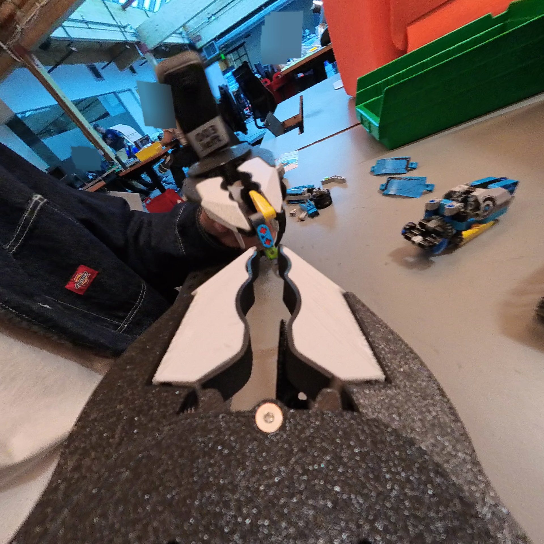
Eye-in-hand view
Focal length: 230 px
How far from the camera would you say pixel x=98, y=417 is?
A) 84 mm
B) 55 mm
B
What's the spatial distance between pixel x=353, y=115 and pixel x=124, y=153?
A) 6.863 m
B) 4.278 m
B
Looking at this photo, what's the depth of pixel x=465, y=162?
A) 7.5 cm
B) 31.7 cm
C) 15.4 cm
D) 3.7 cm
B
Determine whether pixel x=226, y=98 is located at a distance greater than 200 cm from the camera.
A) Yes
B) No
A
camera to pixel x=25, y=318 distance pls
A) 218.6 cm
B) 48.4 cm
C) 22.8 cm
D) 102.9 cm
C
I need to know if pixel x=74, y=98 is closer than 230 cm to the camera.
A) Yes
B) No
B
